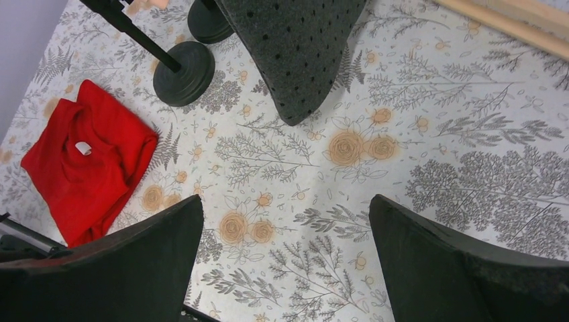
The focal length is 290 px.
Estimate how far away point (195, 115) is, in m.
0.441
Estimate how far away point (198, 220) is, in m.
0.139
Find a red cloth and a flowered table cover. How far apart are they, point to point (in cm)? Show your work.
Red cloth: pixel (86, 184), depth: about 44.3 cm
Flowered table cover: pixel (435, 131), depth: about 31.3 cm
Gap in the image plane: about 47.6 cm
Depth gap = 44.3 - 31.3 = 13.0 cm
Distance = sqrt(gap in the image plane^2 + depth gap^2) = sqrt(47.6^2 + 13.0^2) = 49.3 cm
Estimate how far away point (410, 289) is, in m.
0.099
